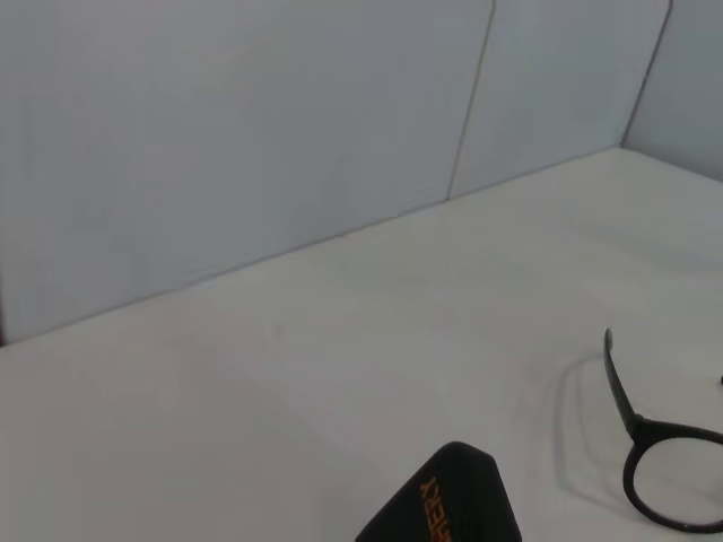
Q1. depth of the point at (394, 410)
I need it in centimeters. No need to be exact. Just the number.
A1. 37

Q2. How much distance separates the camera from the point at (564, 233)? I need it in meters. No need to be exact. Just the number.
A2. 0.62

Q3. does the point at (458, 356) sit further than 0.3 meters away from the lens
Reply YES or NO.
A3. YES.

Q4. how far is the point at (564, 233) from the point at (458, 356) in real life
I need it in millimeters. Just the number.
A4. 250

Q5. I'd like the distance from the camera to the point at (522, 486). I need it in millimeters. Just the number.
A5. 334

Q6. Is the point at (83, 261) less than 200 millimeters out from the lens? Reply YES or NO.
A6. NO.

